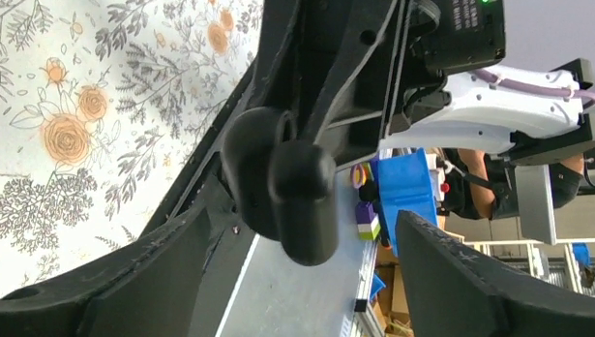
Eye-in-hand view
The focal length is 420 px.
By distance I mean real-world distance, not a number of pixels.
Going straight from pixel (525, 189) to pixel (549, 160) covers 24 inches.
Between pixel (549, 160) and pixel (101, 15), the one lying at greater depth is pixel (549, 160).
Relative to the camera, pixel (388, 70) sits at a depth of 8 inches.
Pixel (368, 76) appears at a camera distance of 8 inches.
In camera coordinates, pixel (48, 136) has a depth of 13 inches.
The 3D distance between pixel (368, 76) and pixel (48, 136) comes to 10 inches.
